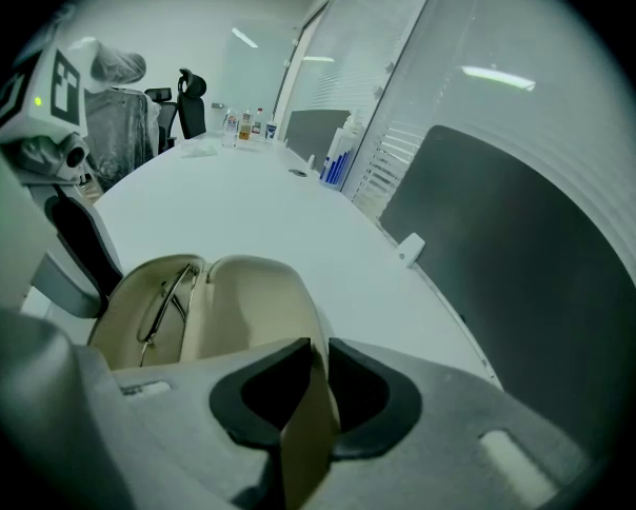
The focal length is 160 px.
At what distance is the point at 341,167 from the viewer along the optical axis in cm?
46.2

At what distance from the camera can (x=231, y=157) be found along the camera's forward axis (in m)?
0.467

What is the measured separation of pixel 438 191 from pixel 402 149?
6.67 inches

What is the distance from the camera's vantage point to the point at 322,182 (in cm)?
49.4

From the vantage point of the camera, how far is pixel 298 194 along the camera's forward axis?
1.224 feet

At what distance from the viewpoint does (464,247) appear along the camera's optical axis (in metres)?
0.191

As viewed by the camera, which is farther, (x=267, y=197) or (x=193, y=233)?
(x=267, y=197)

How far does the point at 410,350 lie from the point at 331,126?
69.6 cm

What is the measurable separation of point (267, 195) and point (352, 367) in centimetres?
33.1

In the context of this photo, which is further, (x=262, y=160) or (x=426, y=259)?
(x=262, y=160)

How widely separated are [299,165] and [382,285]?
60.4cm

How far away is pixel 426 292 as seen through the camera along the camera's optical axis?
239mm

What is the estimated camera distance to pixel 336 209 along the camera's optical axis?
1.238ft

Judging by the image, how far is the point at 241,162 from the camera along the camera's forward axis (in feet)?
1.462

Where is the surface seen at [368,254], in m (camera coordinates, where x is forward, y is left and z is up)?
(0.266, -0.086, 0.001)

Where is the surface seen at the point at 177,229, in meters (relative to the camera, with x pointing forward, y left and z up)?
(0.168, 0.186, 0.035)

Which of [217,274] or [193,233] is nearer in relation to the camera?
[217,274]

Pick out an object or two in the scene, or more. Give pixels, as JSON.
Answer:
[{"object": "open glasses case", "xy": [247, 303]}]
